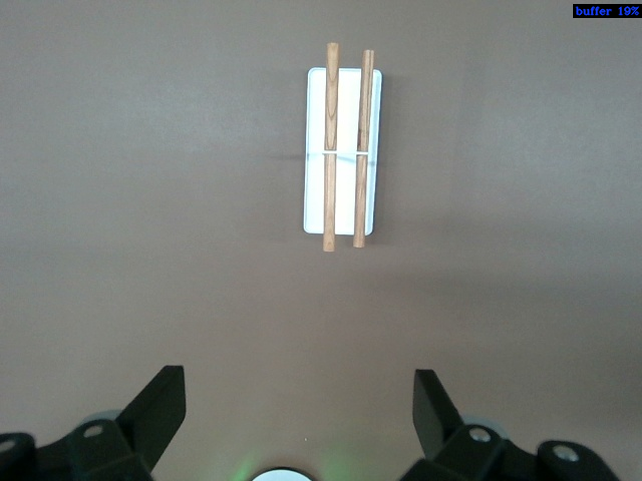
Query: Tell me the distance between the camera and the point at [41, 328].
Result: about 64.6 cm
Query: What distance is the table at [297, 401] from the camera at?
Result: about 66.4 cm
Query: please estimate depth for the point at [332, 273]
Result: about 61.9 cm
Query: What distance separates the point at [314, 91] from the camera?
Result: about 55.8 cm
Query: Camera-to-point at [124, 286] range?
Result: about 62.9 cm
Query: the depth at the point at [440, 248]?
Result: about 60.8 cm
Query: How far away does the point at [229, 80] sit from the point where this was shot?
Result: about 56.6 cm
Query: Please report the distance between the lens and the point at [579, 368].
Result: about 64.2 cm
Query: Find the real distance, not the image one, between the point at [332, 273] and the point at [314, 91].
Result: about 27.4 cm
